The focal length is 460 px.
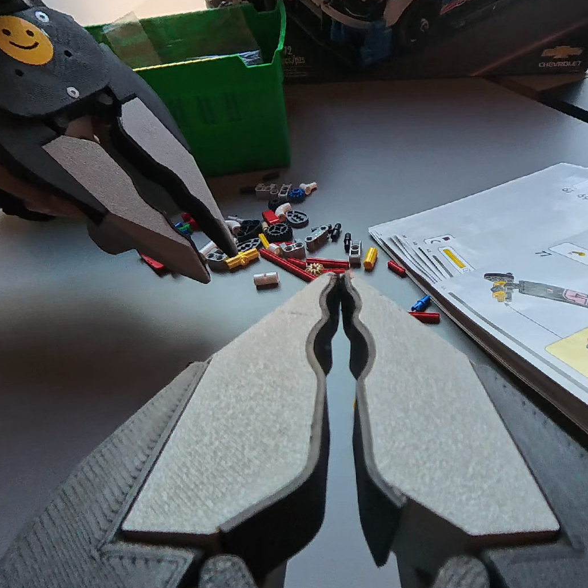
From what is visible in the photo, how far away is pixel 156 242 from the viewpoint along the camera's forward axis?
0.854 feet

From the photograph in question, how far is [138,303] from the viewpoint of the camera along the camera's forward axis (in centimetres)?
33.3

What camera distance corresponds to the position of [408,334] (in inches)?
4.04

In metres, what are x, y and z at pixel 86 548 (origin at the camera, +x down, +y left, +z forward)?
(0.035, 0.027, 0.064)

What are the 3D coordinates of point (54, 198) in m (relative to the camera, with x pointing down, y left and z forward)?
(-0.049, 0.123, 0.262)

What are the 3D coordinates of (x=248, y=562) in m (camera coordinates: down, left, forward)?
(0.040, 0.006, 0.066)

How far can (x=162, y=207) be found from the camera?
304mm

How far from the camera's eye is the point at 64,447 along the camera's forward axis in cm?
24.9

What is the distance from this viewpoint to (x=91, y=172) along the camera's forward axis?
24.9 centimetres

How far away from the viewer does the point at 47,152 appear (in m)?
0.24

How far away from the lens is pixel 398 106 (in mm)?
534

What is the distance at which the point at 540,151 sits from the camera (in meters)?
0.40
